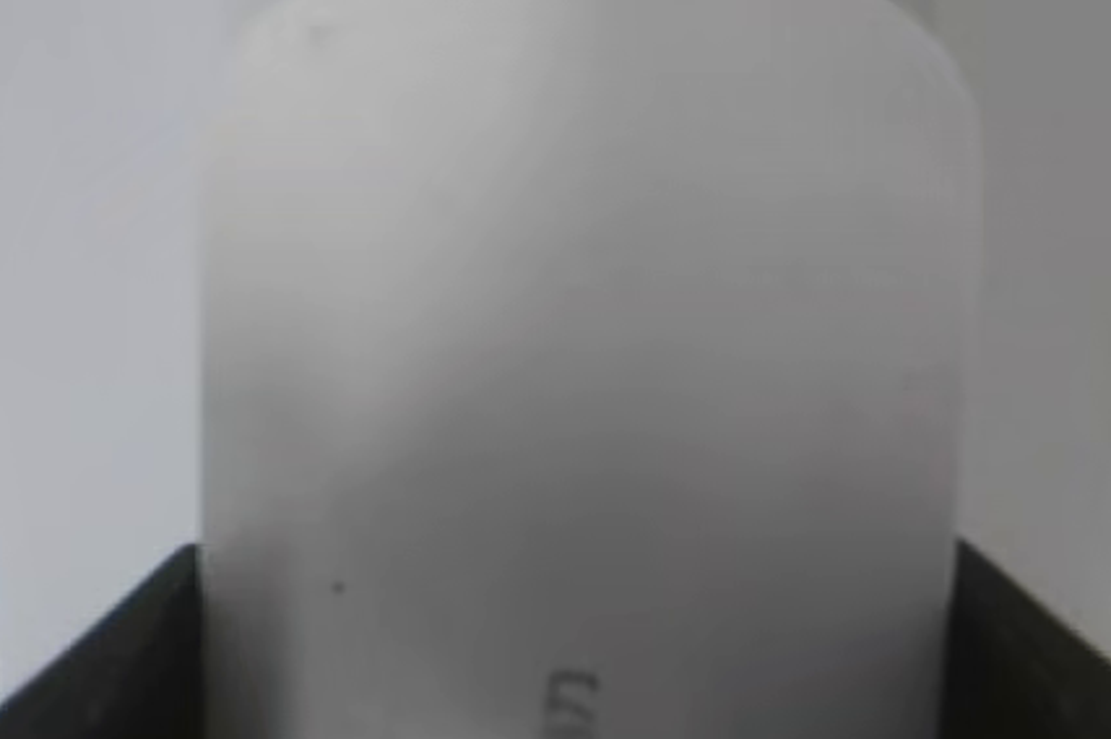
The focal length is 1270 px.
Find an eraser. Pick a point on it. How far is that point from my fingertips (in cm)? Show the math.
Where the fingertips would meet: pixel (563, 620), depth ≈ 12.1 cm
Eraser: pixel (584, 352), depth ≈ 9.7 cm
Ahead = object depth - fingertip depth = 9.7 - 12.1 = -2.4 cm
Right of the fingertips ≈ 0.2 cm
Down from the fingertips ≈ -2.5 cm
Distance = √(ahead² + right² + down²) = √((-2.4)² + 0.2² + (-2.5)²) = 3.5 cm
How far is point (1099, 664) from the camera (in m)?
0.09
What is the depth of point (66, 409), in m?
0.21
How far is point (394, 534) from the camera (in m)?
0.10
